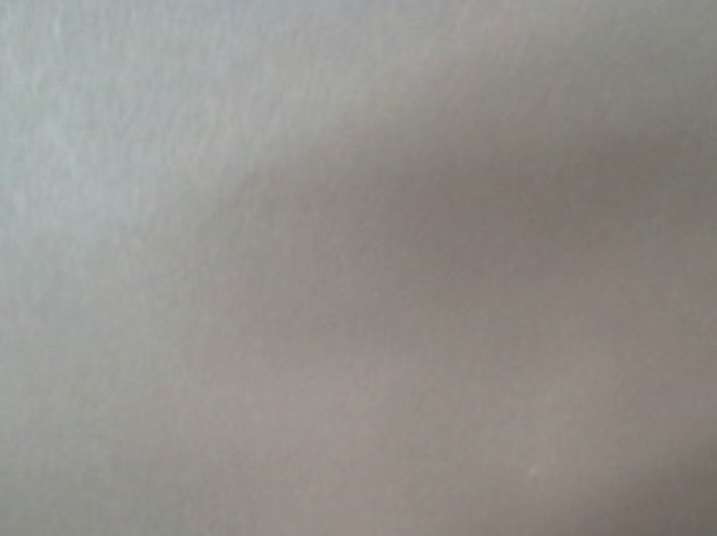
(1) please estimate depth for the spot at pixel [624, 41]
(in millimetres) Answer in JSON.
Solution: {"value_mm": 143}
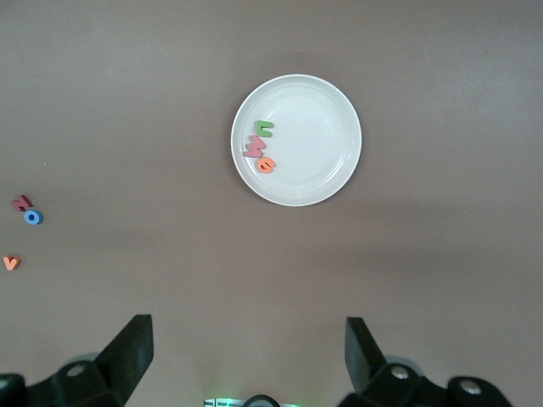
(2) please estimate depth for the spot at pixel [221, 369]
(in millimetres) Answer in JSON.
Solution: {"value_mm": 634}
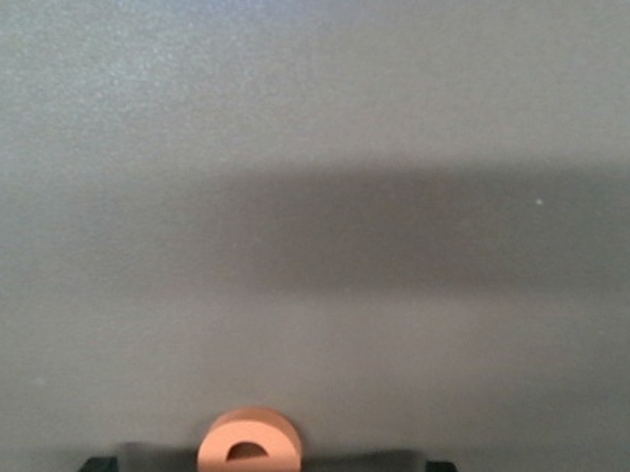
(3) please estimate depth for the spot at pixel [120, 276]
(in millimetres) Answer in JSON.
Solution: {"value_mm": 147}
